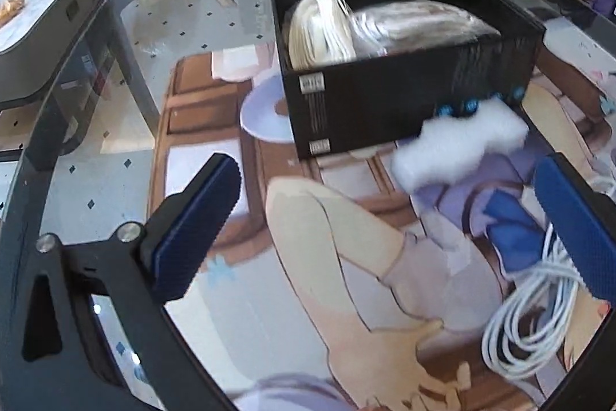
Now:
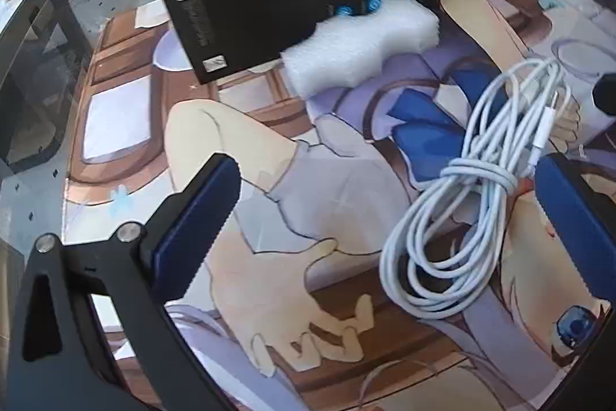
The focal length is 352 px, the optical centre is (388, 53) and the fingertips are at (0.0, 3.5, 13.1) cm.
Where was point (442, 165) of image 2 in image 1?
[528, 262]
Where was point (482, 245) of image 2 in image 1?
[558, 326]
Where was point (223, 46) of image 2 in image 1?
[331, 132]
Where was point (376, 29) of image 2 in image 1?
[478, 134]
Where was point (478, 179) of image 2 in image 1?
[559, 276]
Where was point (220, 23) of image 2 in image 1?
[334, 113]
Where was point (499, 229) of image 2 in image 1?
[569, 314]
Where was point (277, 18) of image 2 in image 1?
[387, 113]
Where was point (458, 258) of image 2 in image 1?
[540, 335]
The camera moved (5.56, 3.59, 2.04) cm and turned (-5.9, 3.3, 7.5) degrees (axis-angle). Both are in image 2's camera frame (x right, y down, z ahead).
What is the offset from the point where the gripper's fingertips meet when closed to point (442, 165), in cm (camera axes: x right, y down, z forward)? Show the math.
Same point in image 1: (528, 262)
Lens distortion: too large to triangulate
Depth ~ 15.6 cm
Right of the camera ~ 2.5 cm
Down from the camera ~ 5.2 cm
From the fingertips = (right, down, depth) - fingertips = (2.5, 5.2, 15.6) - (0.0, 3.5, 13.1) = (2.5, 1.7, 2.5) cm
Would closing now pinch that exact spot? no
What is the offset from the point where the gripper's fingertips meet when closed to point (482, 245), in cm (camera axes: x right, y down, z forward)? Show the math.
Same point in image 1: (558, 326)
Lens distortion: too large to triangulate
Depth ~ 11.2 cm
Right of the camera ~ 3.4 cm
Down from the camera ~ 7.0 cm
From the fingertips = (right, down, depth) - fingertips = (3.4, 7.0, 11.2) - (0.0, 3.5, 13.1) = (3.4, 3.5, -1.9) cm
Would closing now pinch that exact spot? no
